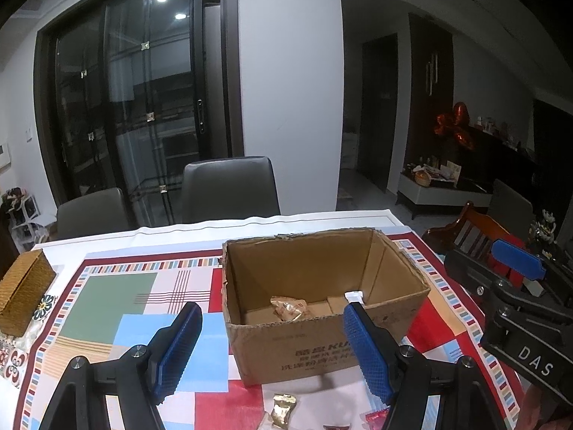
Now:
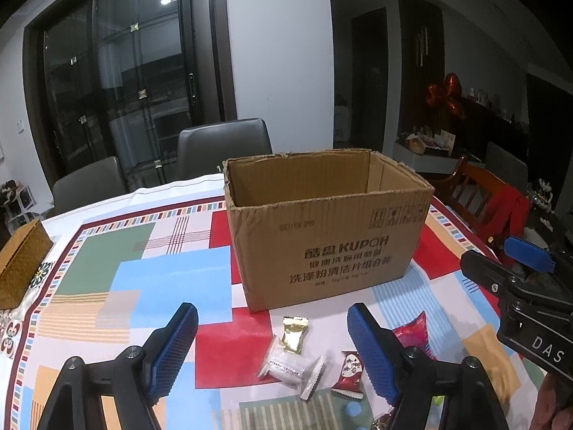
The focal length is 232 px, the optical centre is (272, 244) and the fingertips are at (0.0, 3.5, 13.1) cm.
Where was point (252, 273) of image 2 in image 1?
[246, 365]
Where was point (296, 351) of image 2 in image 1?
[282, 425]
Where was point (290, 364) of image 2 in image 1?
out of view
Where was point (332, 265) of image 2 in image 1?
[321, 357]
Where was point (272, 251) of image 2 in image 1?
[265, 353]
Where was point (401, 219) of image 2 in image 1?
[392, 320]
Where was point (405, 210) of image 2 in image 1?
[396, 313]
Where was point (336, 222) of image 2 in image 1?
[327, 332]
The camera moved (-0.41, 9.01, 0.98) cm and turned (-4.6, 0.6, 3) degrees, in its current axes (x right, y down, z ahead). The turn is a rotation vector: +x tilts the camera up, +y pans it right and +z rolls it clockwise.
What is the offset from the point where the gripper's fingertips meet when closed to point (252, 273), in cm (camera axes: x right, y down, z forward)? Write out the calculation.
In image 1: (246, 365)
Lens distortion: too large to triangulate
Depth by eye: about 23.8 cm
Right of the camera = (x - centre x) * depth / focal length = (252 - 272) * 23.8 / 232 = -2.1 cm
Down from the camera = (y - centre y) * depth / focal length = (273 - 244) * 23.8 / 232 = 3.0 cm
From the fingertips = (right, down, depth) - fingertips = (-2.1, 3.0, 23.8) - (0.0, 3.5, 13.1) = (-2.1, -0.5, 10.7) cm
Between the fingers? no
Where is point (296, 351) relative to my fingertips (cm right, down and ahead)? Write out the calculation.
In image 1: (282, 425)
Lens distortion: too large to triangulate
Depth by eye: about 23.9 cm
Right of the camera: about 2.6 cm
Down from the camera: about 12.0 cm
From the fingertips = (right, down, depth) - fingertips = (2.6, 12.0, 23.9) - (0.0, 3.5, 13.1) = (2.6, 8.5, 10.8) cm
Between the fingers? no
